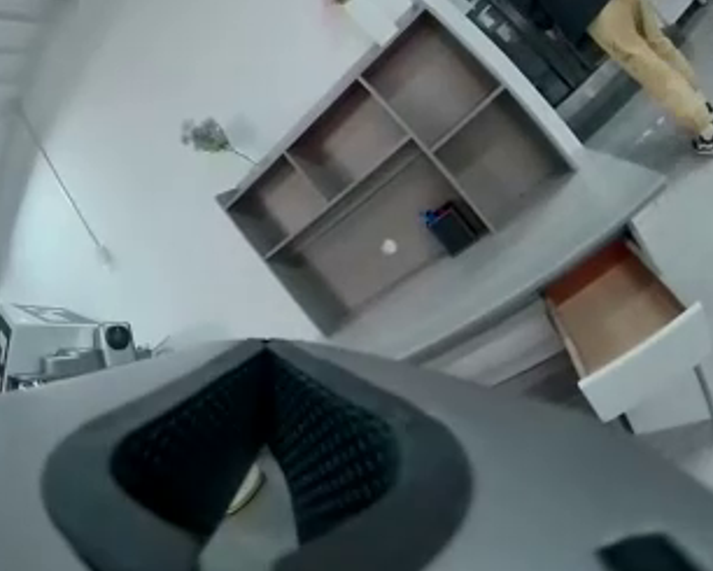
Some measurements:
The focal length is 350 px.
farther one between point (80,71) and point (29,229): point (29,229)
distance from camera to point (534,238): 0.68 m
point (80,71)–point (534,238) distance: 1.81 m
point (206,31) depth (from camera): 0.87 m
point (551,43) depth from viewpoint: 2.50 m
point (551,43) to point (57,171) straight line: 3.82 m
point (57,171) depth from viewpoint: 1.35 m
